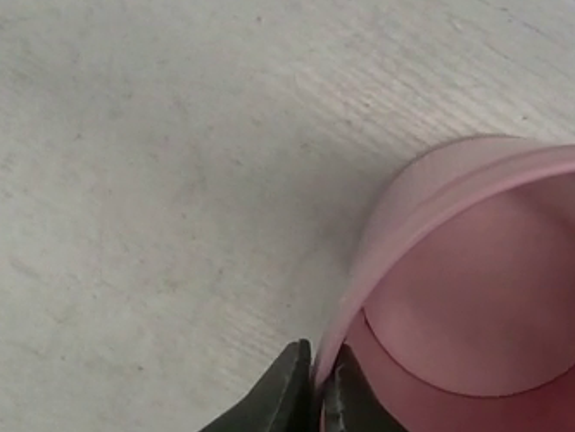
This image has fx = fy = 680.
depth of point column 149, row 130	27.7 centimeters
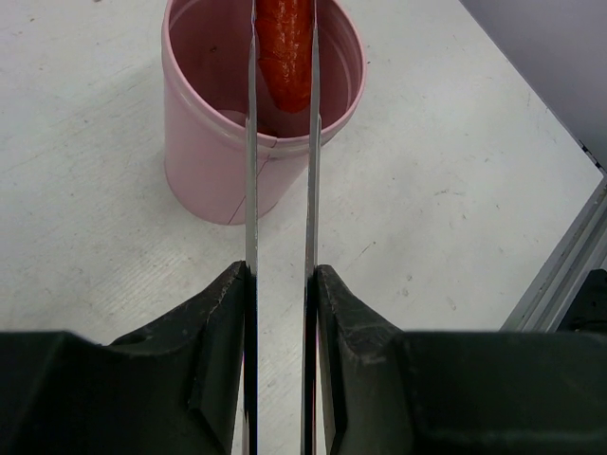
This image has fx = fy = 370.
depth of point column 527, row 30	49.7 centimeters
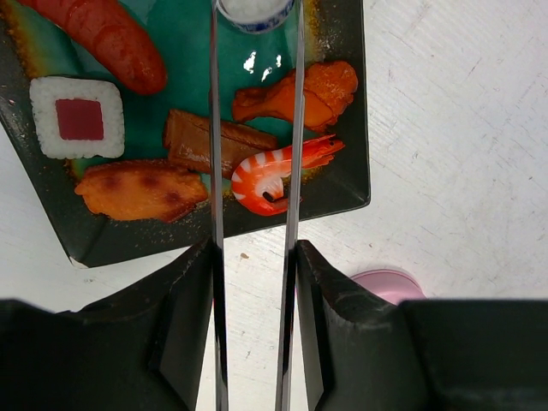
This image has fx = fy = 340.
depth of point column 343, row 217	26.8 centimeters
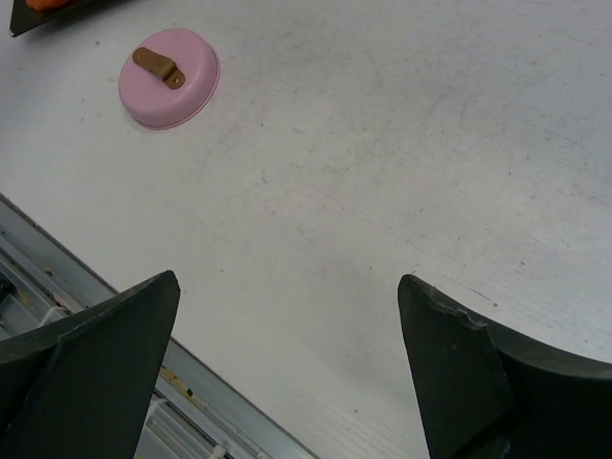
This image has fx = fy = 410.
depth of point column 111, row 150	43.0 centimeters
